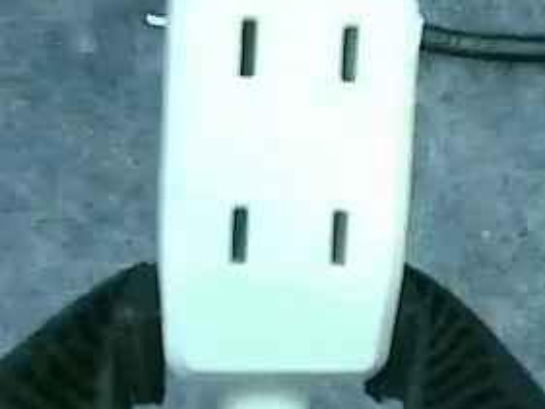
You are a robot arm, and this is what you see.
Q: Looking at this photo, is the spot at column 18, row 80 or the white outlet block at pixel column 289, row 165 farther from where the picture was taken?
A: The spot at column 18, row 80, by depth.
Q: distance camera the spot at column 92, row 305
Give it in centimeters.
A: 11 cm.
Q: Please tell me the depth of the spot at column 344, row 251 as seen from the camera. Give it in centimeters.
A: Looks like 11 cm.
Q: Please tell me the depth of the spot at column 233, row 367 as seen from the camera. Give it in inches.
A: The depth is 4 in.
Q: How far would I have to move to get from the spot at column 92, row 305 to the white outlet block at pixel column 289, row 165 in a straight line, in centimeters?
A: Looks like 3 cm.
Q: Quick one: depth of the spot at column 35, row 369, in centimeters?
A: About 10 cm from the camera.
